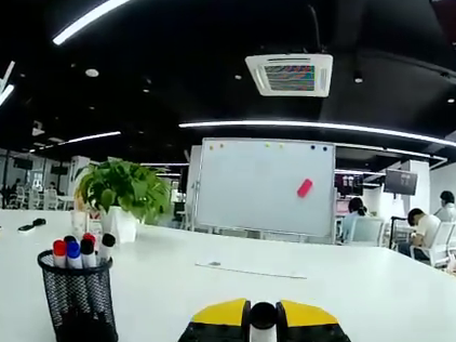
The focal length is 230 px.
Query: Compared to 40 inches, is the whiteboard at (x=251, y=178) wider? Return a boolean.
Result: False
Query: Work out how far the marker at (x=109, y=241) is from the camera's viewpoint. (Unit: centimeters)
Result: 18.7 centimeters.
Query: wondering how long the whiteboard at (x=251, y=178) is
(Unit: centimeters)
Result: 88.4 centimeters.
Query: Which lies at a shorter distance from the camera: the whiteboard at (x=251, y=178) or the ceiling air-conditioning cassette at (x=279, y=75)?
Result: The whiteboard.
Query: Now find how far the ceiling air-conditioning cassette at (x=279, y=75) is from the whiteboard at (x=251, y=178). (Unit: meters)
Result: 1.683 meters.
